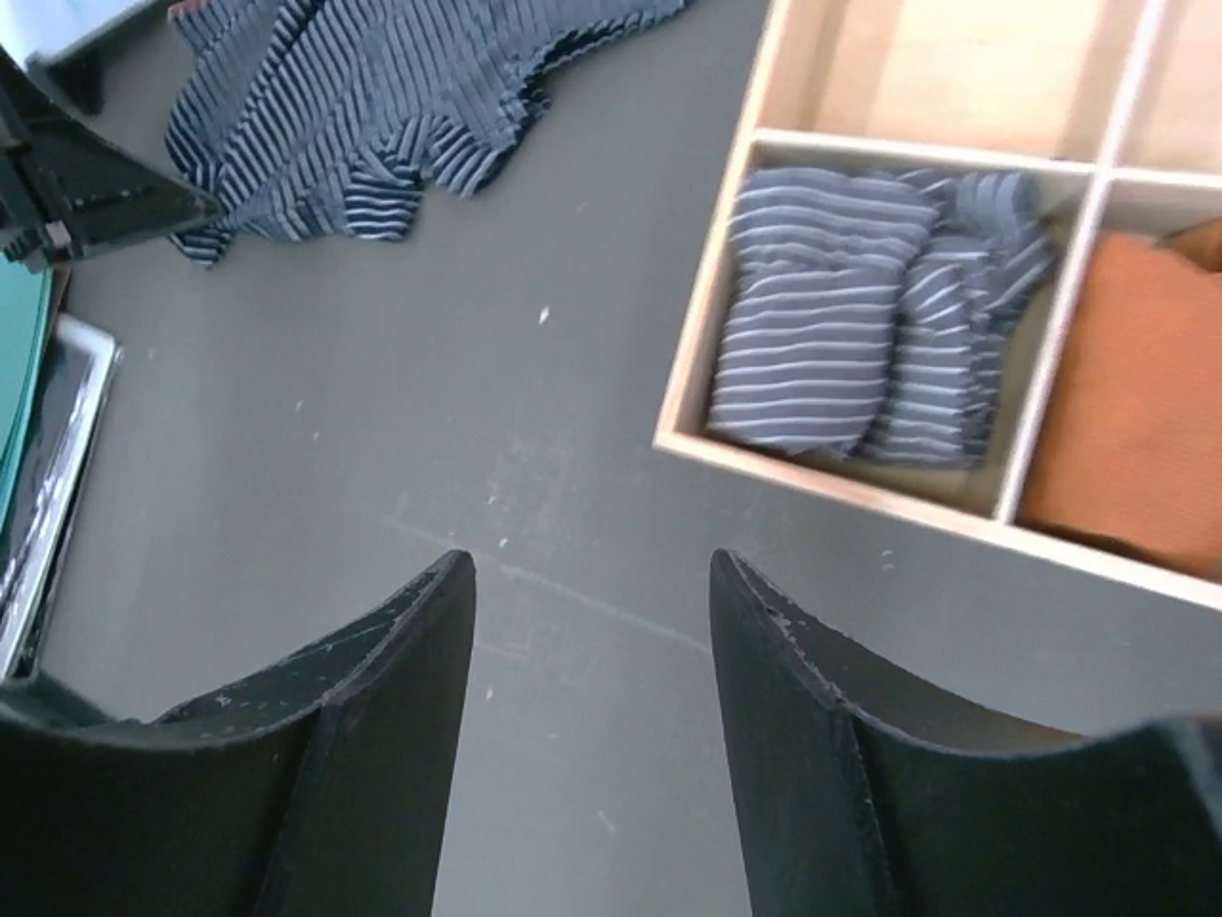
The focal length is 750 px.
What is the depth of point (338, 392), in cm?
39.6
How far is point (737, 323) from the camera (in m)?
0.26
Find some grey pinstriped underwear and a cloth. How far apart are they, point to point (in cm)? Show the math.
Grey pinstriped underwear: pixel (888, 285), depth ~ 23.5 cm
Cloth: pixel (1127, 459), depth ~ 21.4 cm
Offset across the image ~ 8.3 cm
Depth offset = 23.5 - 21.4 = 2.1 cm
Distance = sqrt(offset across the image**2 + depth offset**2) = sqrt(8.3**2 + 2.1**2) = 8.6 cm
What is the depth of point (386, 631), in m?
0.10
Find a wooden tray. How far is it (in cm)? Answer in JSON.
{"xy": [1093, 96], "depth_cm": 25.6}
